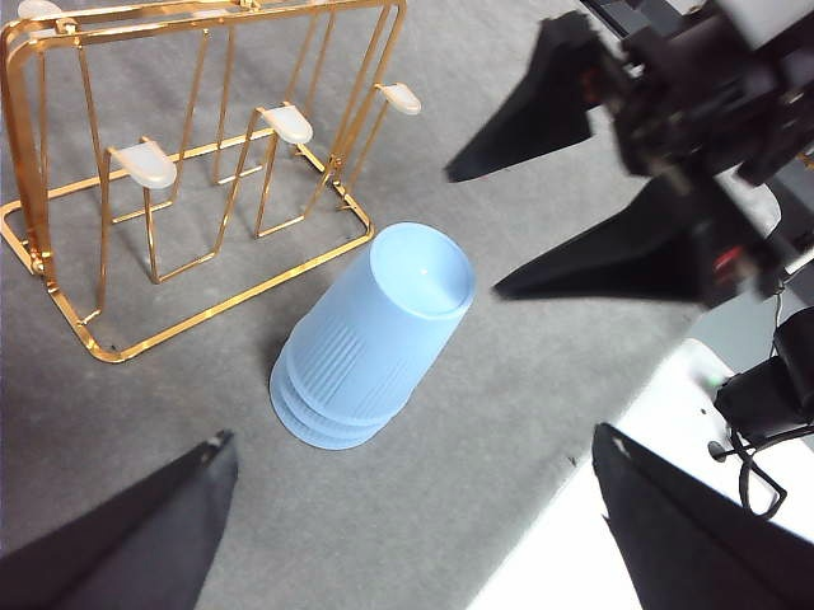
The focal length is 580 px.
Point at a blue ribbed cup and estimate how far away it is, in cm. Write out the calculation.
Pixel: (354, 359)
Edge pixels: (324, 295), (420, 379)
Apparent span = sqrt((420 - 324)^2 + (379 - 295)^2) = 128 px
Actual span: about 6.8 cm
Distance = focal length * actual span / apparent span = 580 * 6.8 / 128 = 30.8 cm
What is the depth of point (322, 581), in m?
0.328
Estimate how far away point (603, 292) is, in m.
0.235
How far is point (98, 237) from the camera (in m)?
0.381
